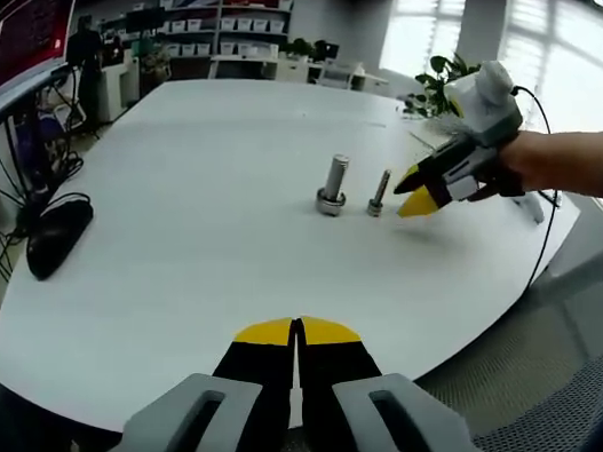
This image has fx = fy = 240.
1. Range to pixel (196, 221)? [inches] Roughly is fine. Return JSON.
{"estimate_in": 9}
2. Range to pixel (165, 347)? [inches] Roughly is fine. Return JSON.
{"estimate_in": 6}
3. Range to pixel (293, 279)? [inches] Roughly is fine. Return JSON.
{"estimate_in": 8}
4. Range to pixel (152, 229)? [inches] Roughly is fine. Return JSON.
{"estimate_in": 9}
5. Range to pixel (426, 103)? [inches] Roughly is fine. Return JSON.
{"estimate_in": 31}
